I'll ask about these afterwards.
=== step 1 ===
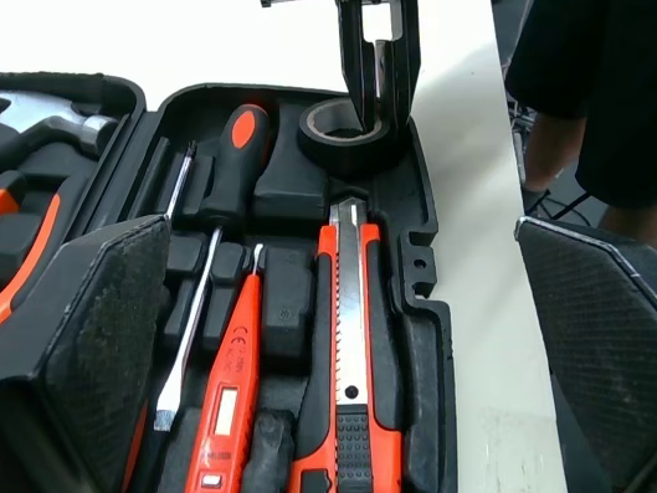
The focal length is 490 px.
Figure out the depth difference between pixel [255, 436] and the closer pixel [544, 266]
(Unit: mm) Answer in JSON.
{"answer_mm": 70}
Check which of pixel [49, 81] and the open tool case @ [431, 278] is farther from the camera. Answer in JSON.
{"answer": "pixel [49, 81]"}
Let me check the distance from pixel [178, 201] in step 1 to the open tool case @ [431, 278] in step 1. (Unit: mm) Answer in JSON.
{"answer_mm": 118}
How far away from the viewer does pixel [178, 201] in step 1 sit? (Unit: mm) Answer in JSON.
{"answer_mm": 223}
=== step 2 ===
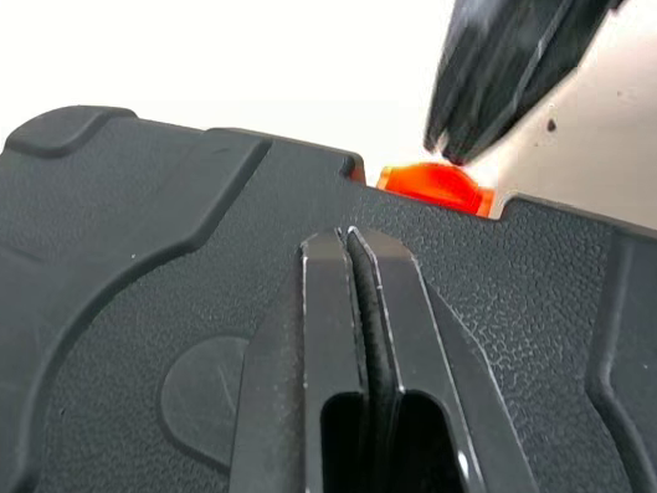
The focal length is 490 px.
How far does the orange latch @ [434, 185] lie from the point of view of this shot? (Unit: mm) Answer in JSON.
{"answer_mm": 130}
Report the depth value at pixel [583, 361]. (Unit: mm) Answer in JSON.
{"answer_mm": 98}
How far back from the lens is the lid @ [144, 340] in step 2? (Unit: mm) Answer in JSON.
{"answer_mm": 105}
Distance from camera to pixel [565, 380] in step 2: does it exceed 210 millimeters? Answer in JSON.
{"answer": false}
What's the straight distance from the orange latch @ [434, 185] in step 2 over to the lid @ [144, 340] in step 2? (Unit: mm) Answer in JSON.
{"answer_mm": 81}
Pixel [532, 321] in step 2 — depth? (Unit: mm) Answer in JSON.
{"answer_mm": 103}
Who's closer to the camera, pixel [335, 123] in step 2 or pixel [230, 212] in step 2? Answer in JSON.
{"answer": "pixel [230, 212] in step 2"}
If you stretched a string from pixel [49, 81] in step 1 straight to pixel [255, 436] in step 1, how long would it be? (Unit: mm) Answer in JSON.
{"answer_mm": 231}
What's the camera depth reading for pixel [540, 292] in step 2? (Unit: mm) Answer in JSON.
{"answer_mm": 107}
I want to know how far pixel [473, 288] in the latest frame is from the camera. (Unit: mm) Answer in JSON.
{"answer_mm": 109}
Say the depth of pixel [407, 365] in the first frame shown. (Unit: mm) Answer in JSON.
{"answer_mm": 177}
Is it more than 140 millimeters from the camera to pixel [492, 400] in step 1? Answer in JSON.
{"answer": true}
